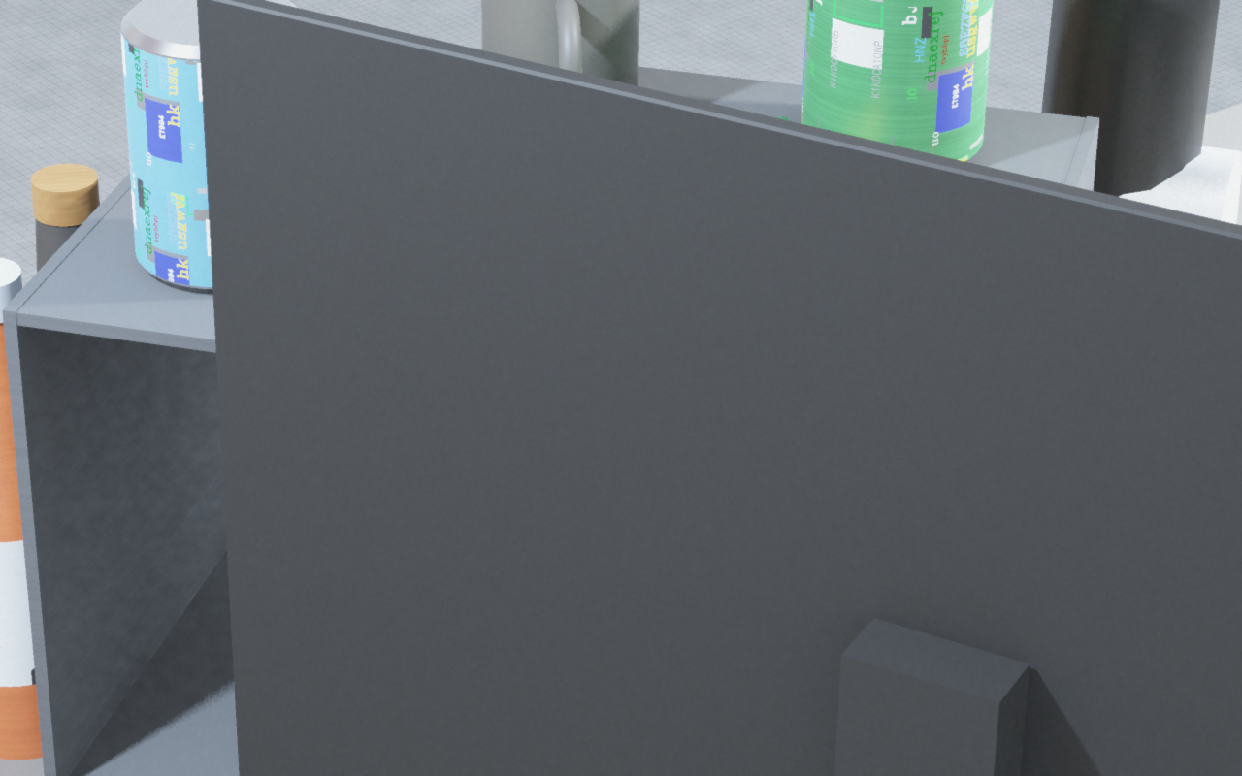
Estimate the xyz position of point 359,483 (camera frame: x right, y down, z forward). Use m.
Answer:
(-0.093, 0.034, 1.155)

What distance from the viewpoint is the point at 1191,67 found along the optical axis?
158.4cm

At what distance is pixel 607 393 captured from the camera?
1083 millimetres

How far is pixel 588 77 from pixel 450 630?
0.23m

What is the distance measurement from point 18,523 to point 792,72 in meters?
2.76

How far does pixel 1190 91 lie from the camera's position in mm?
1589

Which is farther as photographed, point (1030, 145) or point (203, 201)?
point (1030, 145)

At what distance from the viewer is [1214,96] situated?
4.04m

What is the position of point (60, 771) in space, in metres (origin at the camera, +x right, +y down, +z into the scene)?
(-0.247, 0.169, 1.438)

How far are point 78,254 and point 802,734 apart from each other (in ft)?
1.41

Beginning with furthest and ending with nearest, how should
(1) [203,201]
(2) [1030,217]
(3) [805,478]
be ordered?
(1) [203,201] > (3) [805,478] > (2) [1030,217]

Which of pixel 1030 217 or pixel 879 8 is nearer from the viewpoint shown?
pixel 1030 217

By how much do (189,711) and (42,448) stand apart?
0.18m

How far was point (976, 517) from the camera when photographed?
1032mm

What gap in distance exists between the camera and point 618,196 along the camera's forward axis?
1046 mm

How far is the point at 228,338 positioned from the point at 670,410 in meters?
0.18

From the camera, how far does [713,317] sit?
3.440ft

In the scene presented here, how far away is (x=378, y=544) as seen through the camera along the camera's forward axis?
3.817 ft

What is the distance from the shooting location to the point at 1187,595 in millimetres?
1006

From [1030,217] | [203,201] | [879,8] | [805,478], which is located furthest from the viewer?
[879,8]

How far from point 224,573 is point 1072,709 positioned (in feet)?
2.12

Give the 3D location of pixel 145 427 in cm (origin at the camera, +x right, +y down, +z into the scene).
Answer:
(-21.7, 1.8, 148.3)
